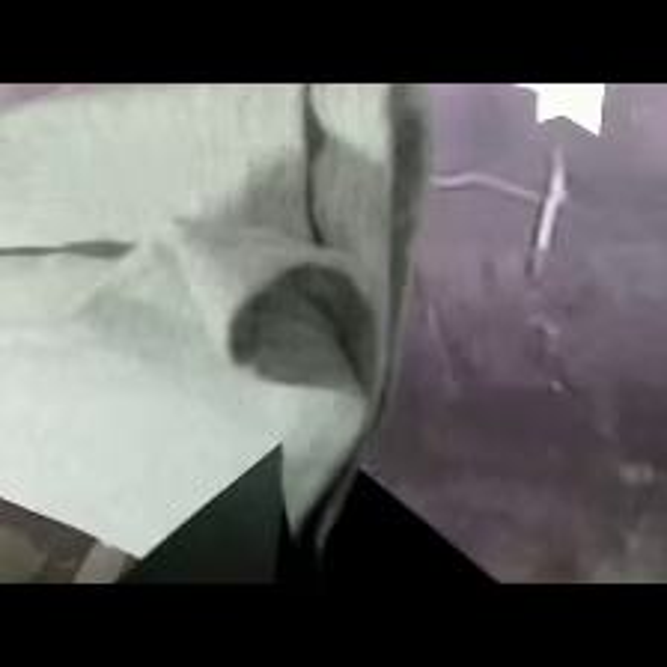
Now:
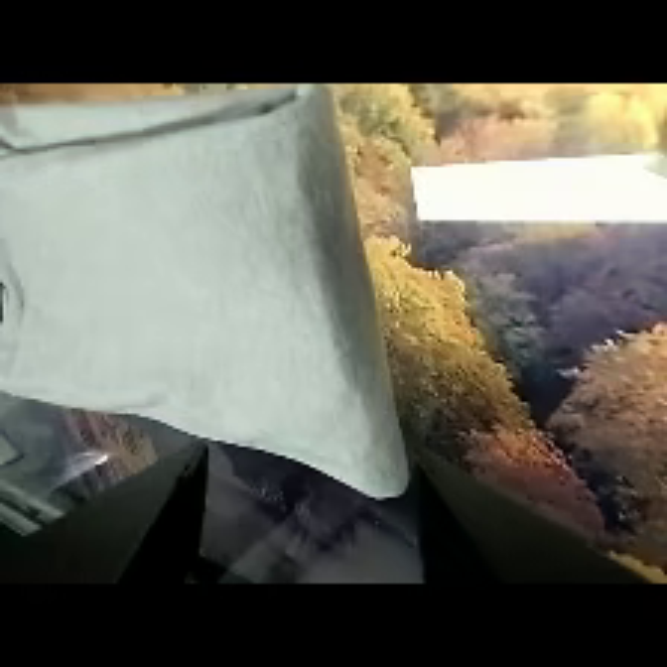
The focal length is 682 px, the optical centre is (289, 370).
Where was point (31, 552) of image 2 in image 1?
on the gripper
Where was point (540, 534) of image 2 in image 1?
on the gripper
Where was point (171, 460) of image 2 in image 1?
on the gripper
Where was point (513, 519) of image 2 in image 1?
on the gripper
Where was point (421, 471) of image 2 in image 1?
on the gripper
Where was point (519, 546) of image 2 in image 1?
on the gripper
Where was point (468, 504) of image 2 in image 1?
on the gripper
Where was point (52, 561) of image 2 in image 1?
on the gripper
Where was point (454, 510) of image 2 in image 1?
on the gripper
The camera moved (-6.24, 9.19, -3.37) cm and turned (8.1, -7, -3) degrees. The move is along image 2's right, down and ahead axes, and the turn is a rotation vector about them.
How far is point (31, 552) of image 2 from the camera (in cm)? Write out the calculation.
In image 1: it moves with the camera, so can't triangulate
Depth by eye ≈ 10.6 cm
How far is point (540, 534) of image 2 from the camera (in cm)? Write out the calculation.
In image 1: it moves with the camera, so can't triangulate
Depth by eye ≈ 11.5 cm
